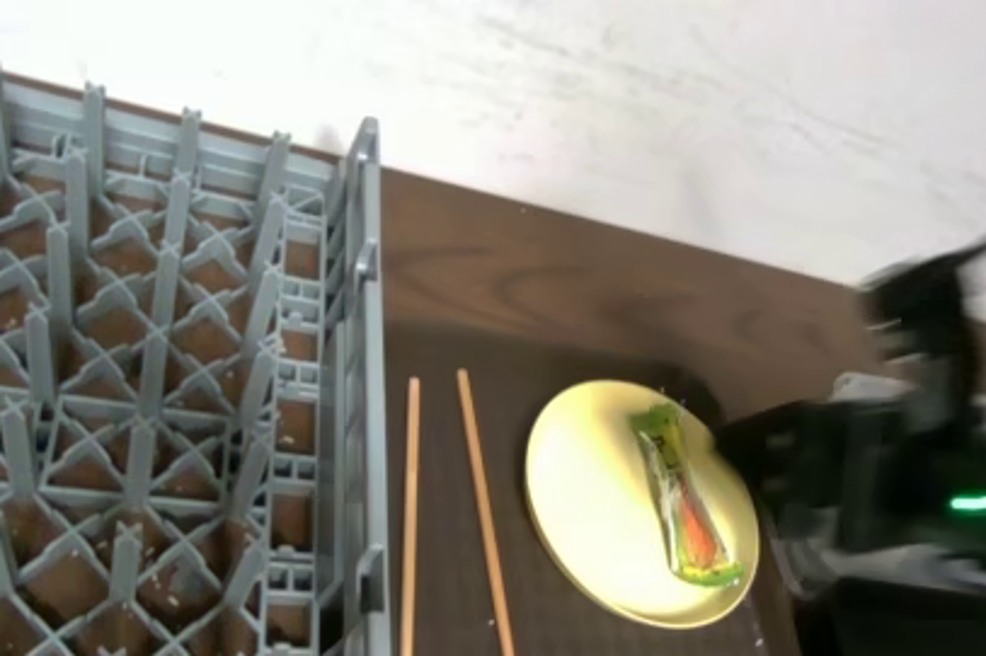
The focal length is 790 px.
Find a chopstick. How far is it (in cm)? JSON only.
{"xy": [468, 412], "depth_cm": 53.7}
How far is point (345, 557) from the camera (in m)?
0.40
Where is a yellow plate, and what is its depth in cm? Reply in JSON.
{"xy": [587, 482], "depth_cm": 54.6}
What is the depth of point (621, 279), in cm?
67.8
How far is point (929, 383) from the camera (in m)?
0.35
